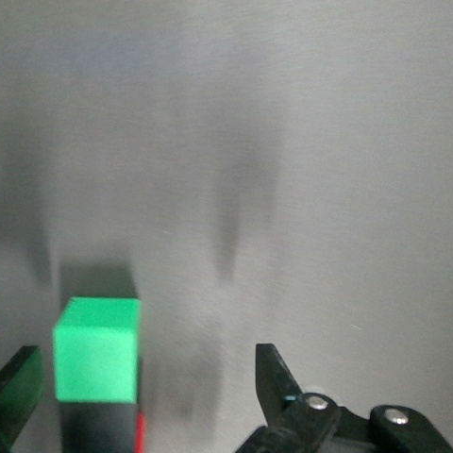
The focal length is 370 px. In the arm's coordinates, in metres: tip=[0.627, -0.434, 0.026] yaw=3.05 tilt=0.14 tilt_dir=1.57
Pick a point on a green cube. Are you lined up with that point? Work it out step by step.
Green cube: pixel (96, 349)
Where the gripper would land: (152, 335)
Gap right in the image ≈ -0.022 m
Gap up in the image ≈ 0.016 m (as if seen from straight overhead; perspective puts the point's pixel below the landing spot)
Image right, in the arm's axes = (cos(yaw), sin(yaw)) = (cos(3.05), sin(3.05)) = (-0.996, 0.091)
Image up, in the arm's axes = (-sin(yaw), cos(yaw)) = (-0.091, -0.996)
Move = gap right × image right + gap up × image up = -0.022 × (-0.996, 0.091) + 0.016 × (-0.091, -0.996) = (0.020, -0.018) m
New position = tip + move = (0.627, -0.434) + (0.020, -0.018) = (0.647, -0.452) m
Distance to move = √(0.020² + (-0.018)²) = 0.027 m
Lined up (within 0.02 m)? 0.027 ≥ 0.02, so no
